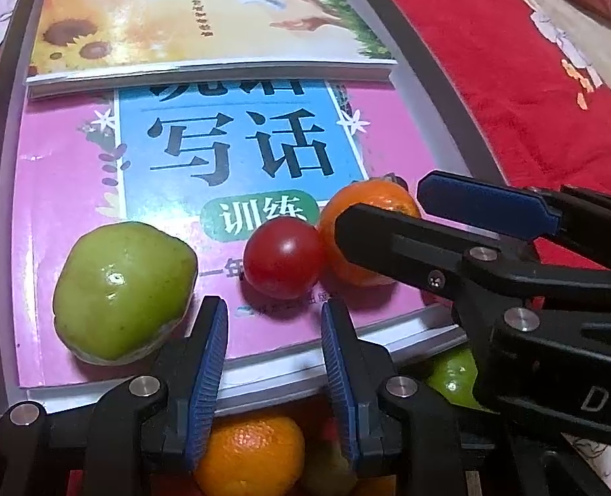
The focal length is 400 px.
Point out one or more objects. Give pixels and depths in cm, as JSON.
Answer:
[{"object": "green apple", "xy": [124, 291], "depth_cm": 10.4}, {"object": "pink book", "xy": [57, 176], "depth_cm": 14.5}, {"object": "tomato", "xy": [285, 258], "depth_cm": 14.0}]

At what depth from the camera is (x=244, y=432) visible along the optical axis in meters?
0.116

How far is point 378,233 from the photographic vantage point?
0.117 meters

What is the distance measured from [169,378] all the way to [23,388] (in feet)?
0.241

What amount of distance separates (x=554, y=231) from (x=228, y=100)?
6.19 inches

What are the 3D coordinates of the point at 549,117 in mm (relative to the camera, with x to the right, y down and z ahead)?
(205, -102, 279)

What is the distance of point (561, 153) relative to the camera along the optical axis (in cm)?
26.8

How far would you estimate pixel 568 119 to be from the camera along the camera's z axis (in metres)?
0.288

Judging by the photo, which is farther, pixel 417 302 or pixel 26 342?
pixel 417 302

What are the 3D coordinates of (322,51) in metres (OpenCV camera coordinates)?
(0.011, -0.109, 0.208)

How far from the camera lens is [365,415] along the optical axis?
76 mm

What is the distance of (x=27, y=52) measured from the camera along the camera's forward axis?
0.147m

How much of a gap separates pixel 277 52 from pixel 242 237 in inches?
4.17

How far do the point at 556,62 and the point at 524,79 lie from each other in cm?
8.9

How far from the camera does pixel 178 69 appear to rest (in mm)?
172

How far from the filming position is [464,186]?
0.150 meters

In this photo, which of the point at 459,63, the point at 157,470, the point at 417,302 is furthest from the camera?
the point at 459,63

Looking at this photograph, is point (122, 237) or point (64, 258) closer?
point (122, 237)
